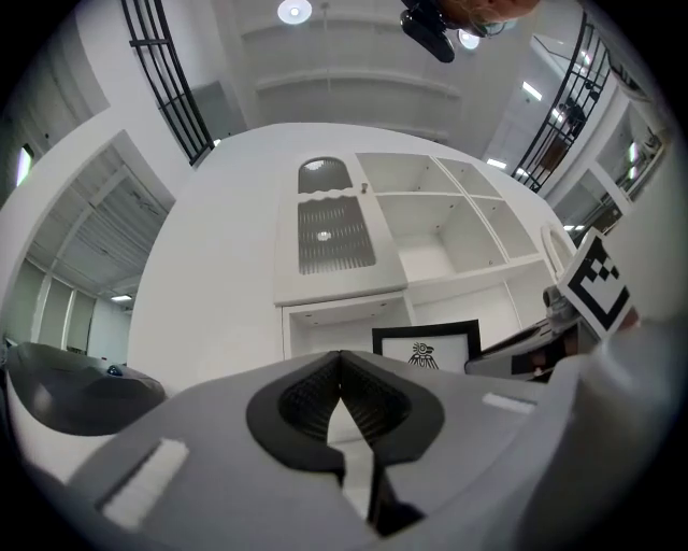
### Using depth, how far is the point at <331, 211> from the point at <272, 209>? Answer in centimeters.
~54.5 centimeters

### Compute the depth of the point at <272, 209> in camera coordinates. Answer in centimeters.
~82.0 centimeters

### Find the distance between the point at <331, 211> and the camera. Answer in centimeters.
~44.3 centimeters

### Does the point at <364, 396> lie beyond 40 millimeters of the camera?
yes

